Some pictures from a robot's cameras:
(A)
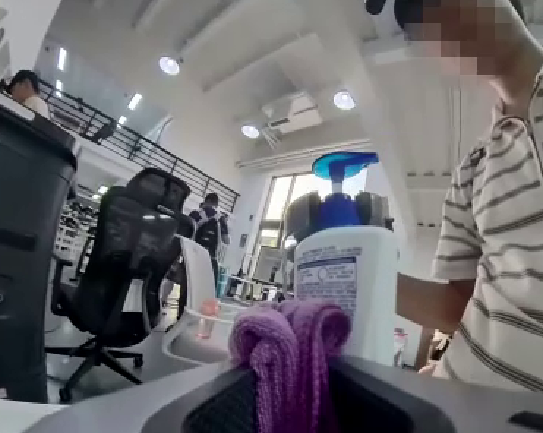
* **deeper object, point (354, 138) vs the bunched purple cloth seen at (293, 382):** Point (354, 138)
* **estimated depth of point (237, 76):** 5.71 m
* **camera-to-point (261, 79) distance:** 5.69 m
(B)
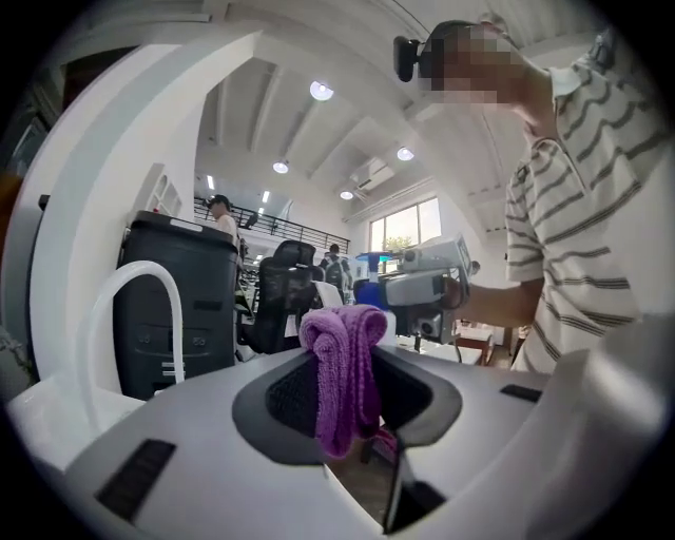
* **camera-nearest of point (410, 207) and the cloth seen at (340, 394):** The cloth seen at (340, 394)
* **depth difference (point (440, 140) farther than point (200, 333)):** 0.89 m
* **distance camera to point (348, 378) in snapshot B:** 0.08 m
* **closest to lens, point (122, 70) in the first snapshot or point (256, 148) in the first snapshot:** Point (122, 70) in the first snapshot
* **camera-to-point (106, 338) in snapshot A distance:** 0.77 m
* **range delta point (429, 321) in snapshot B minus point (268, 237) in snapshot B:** -5.20 m
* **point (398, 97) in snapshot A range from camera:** 1.82 m
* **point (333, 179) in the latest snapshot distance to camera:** 6.36 m
